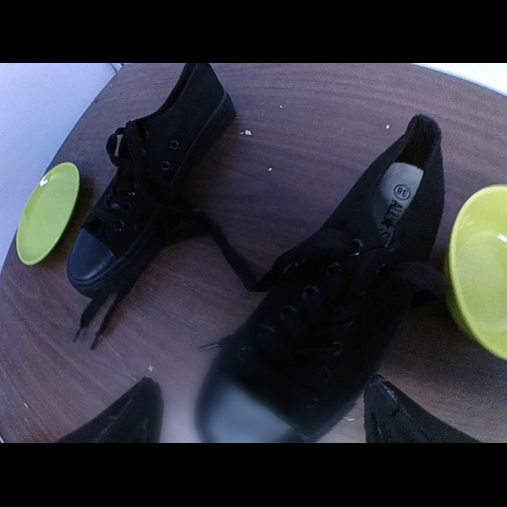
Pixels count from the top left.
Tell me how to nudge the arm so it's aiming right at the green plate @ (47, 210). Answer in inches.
11.8 inches left, 0.8 inches up
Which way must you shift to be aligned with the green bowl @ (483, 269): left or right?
right
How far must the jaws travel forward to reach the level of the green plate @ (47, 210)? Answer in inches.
9.1 inches
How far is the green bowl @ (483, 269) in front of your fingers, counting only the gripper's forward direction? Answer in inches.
2.8 inches
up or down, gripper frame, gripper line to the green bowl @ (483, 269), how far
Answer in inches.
0.6 inches up
